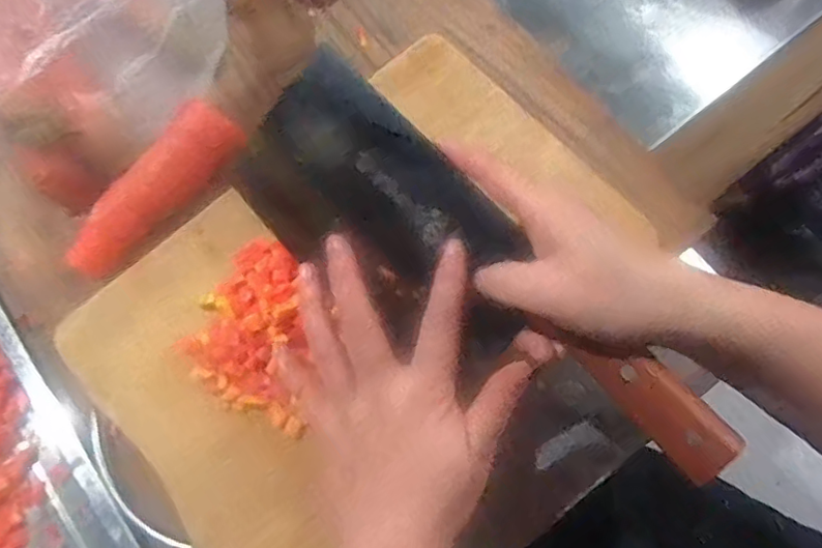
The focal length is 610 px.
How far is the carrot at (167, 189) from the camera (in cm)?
38.2
